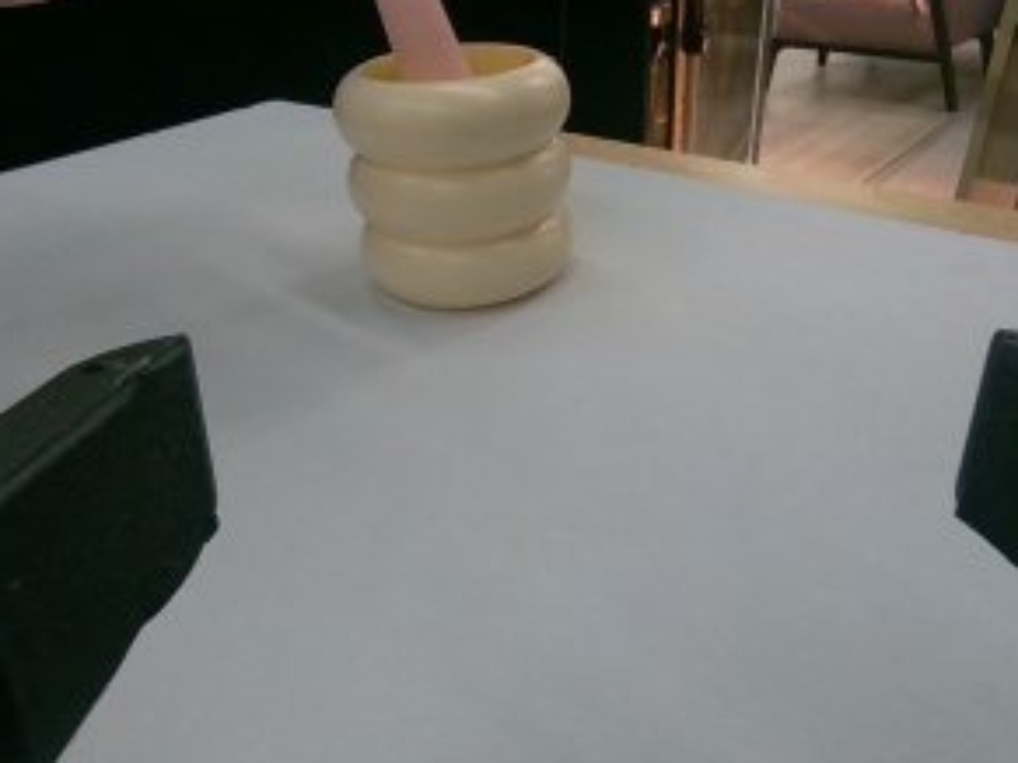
How wide does the hand have to open to take the cream ribbed cup?

Roughly 9.7 cm.

Compute the depth of the cream ribbed cup in camera coordinates.

Roughly 31.3 cm.

